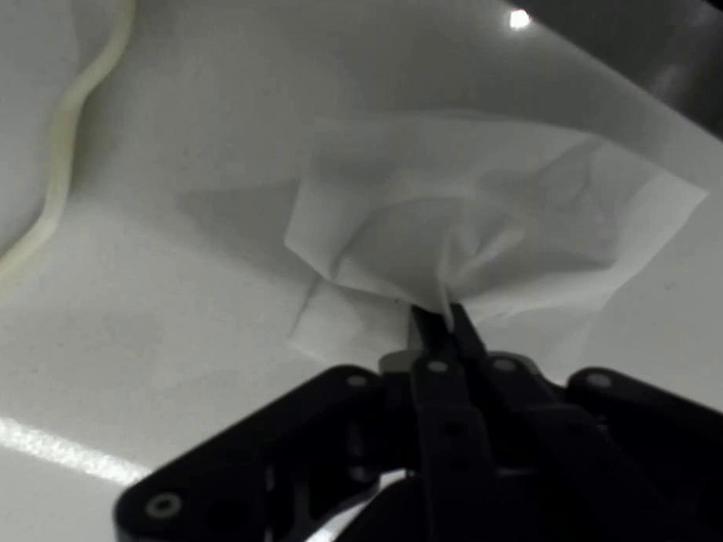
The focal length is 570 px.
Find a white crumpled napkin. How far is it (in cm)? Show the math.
Pixel: (490, 187)
Endpoints: (286, 236), (658, 249)
Size in pixels = √((658 - 286)² + (249 - 236)²) = 372 px
True size ≈ 11.1 cm
Distance from the camera = focal length · true size / size in pixels = 570 · 11.1 / 372 = 17.0 cm
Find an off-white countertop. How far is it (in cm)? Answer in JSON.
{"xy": [201, 312], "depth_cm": 16.4}
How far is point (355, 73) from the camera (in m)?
0.16
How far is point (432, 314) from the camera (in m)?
0.16
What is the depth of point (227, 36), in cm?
15.1
